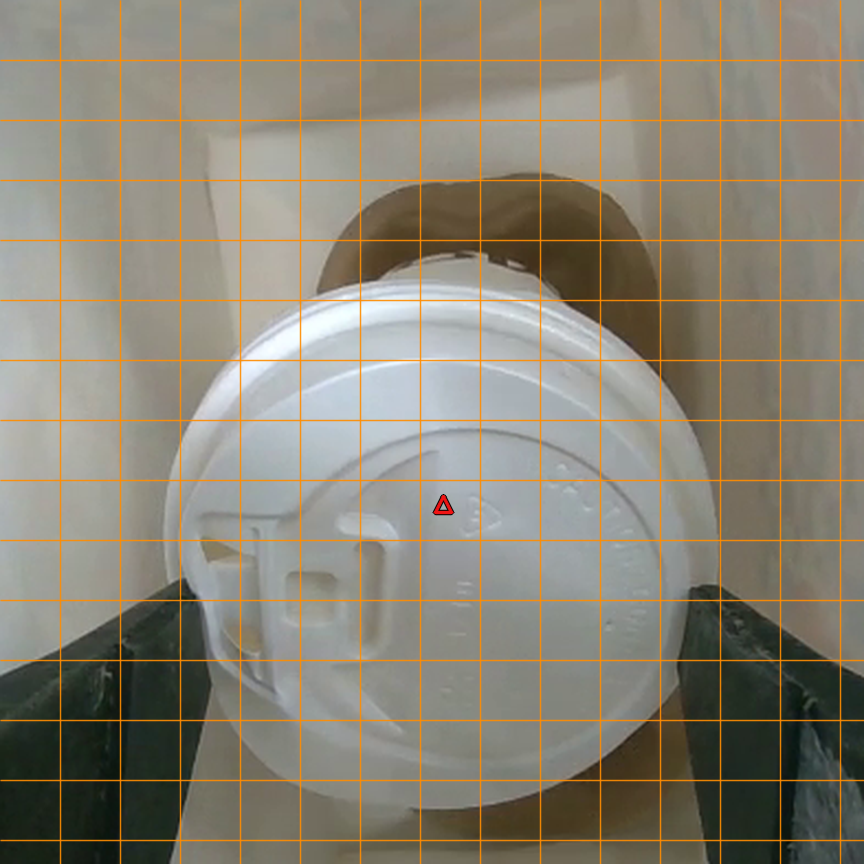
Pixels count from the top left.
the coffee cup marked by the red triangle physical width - 3.0 in
